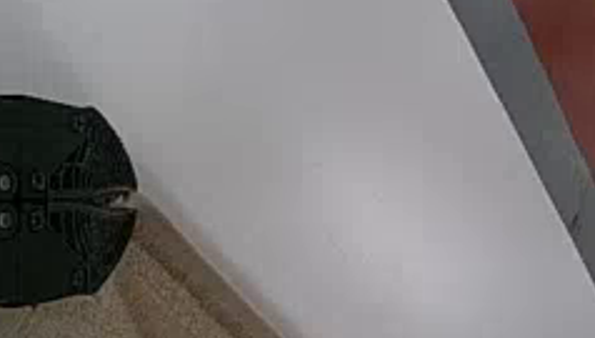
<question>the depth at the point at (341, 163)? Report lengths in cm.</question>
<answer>31.1 centimeters</answer>
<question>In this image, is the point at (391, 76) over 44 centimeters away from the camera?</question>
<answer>Nope</answer>
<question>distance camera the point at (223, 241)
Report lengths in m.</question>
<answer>0.258 meters</answer>
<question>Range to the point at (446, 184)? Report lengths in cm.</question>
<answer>37.0 centimeters</answer>
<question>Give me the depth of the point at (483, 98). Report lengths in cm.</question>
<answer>41.0 centimeters</answer>
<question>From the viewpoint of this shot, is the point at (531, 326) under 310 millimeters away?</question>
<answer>Nope</answer>
